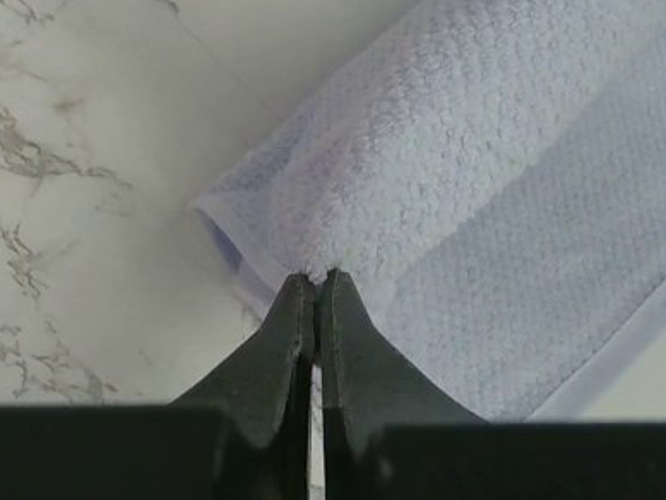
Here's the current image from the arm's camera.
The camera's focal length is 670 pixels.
<question>What's the camera's distance to point (346, 278)?</question>
<answer>about 5.8 in</answer>
<question>As seen in the photo, which lies farther from the camera: point (505, 86) or point (144, 139)?</question>
<answer>point (144, 139)</answer>
<question>Next, the distance between point (67, 345) and point (302, 40).</question>
<answer>about 5.3 in</answer>
<question>Give the depth of point (586, 165) relative to the camera.</question>
<answer>about 10.6 in</answer>
<question>Point (67, 345) is how far from the camera?</question>
<answer>about 8.7 in</answer>
<question>From this vantage point, how far off is point (630, 71)?</question>
<answer>about 11.0 in</answer>
<question>Give the 3D distance separating point (505, 86) and point (586, 165).</question>
<answer>about 4.9 in</answer>
<question>Based on this photo, what's the distance between point (144, 139) and point (630, 71)?</question>
<answer>about 7.9 in</answer>
